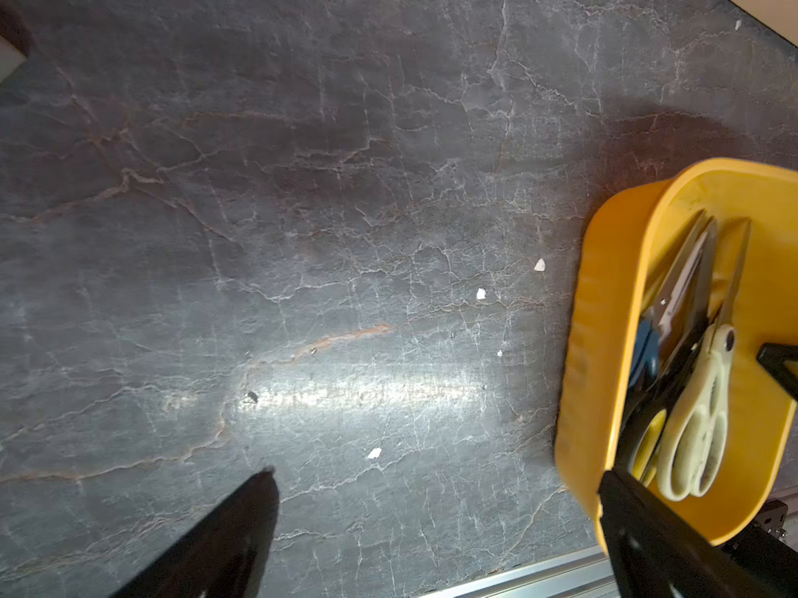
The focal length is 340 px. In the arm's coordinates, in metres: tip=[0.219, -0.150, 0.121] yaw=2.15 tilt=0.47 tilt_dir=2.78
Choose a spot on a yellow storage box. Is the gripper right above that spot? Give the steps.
Yellow storage box: pixel (789, 322)
Going straight down, the gripper lands at: (365, 352)
Gap right in the picture ~ 0.300 m
Gap up in the picture ~ 0.001 m
Picture right, in the arm's axes = (cos(yaw), sin(yaw)) = (cos(2.15), sin(2.15)) = (-0.547, 0.837)
Picture up, in the arm's axes = (-sin(yaw), cos(yaw)) = (-0.837, -0.547)
Move = gap right * picture right + gap up * picture up = 0.300 * (-0.547, 0.837) + 0.001 * (-0.837, -0.547) = (-0.165, 0.251) m
Goal = tip + move = (0.219, -0.150) + (-0.165, 0.251) = (0.054, 0.101) m
Distance to move = sqrt((-0.165)**2 + 0.251**2) = 0.300 m
Lined up (within 0.02 m)? 0.300 >= 0.02, so no
